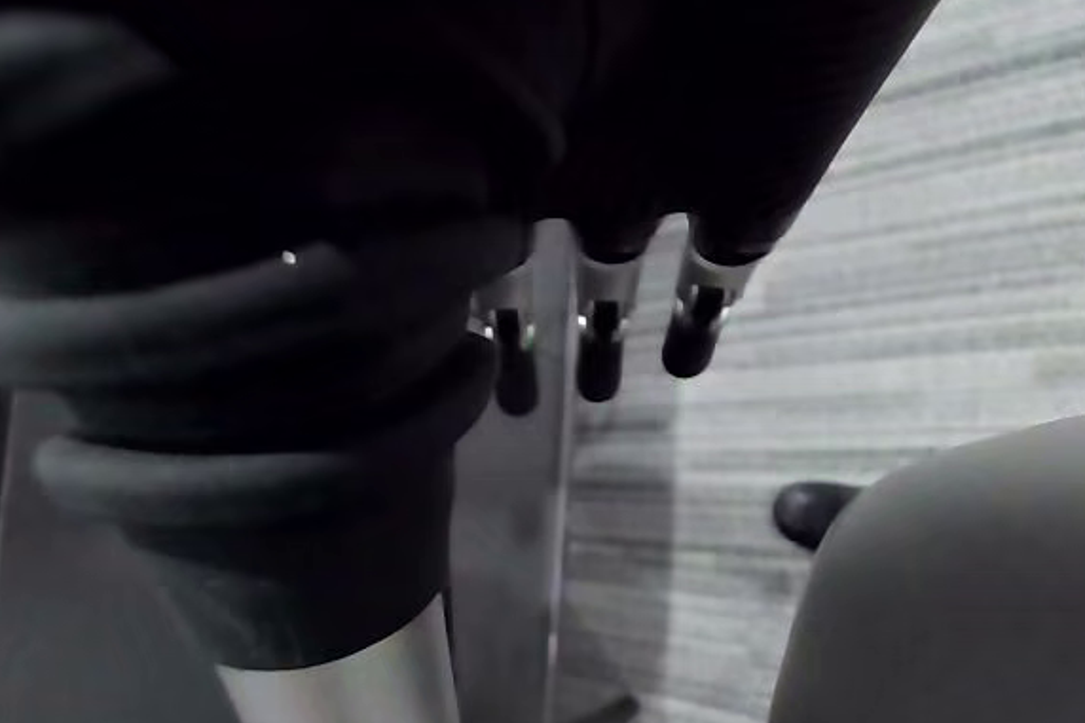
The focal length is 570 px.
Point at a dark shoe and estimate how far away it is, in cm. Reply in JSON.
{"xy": [807, 507], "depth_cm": 55.5}
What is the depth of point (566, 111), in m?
0.066
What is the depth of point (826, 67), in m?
0.073
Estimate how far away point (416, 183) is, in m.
0.050
